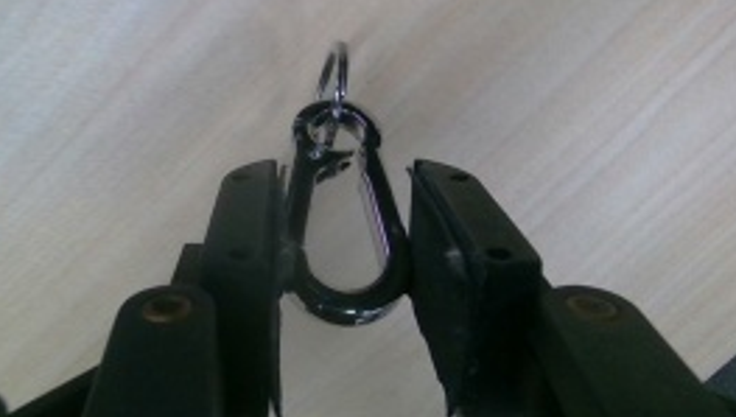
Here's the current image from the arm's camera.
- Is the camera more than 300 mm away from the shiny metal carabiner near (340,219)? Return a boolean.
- false
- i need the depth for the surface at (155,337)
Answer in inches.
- Roughly 2.6 in.
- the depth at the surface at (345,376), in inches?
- That's 7.4 in.
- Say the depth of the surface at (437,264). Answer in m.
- Maybe 0.093 m.
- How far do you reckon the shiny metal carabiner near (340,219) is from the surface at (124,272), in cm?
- roughly 6.2 cm
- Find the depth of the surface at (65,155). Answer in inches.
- Maybe 6.0 in.
